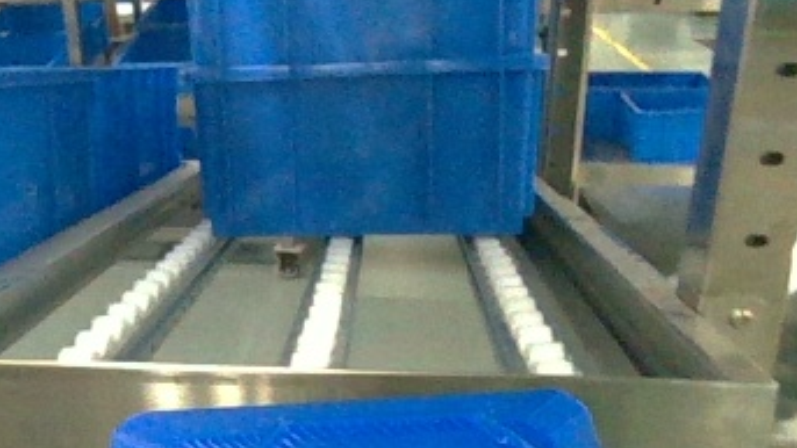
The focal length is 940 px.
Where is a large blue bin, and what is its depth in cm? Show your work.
Location: (386, 145)
Edges: (203, 158), (535, 144)
Span in pixels = sqrt((535 - 203)^2 + (158 - 144)^2) = 332 px
True span ≈ 32.0 cm
Distance = focal length * true span / span in pixels = 940 * 32.0 / 332 = 90.6 cm
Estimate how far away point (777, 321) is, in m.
0.57
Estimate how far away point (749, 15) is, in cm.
49.6
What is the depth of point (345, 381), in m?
0.49
